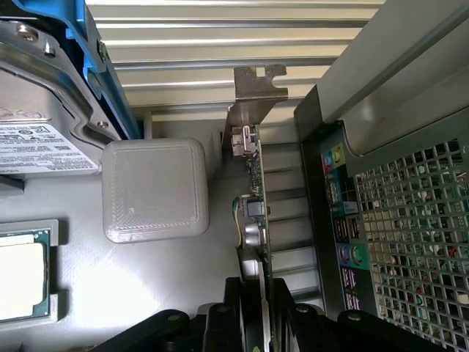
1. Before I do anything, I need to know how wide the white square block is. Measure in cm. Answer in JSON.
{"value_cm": 2.8}
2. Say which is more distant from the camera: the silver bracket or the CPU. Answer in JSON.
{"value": "CPU"}
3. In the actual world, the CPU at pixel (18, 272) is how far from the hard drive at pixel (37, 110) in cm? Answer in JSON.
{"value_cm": 12.7}
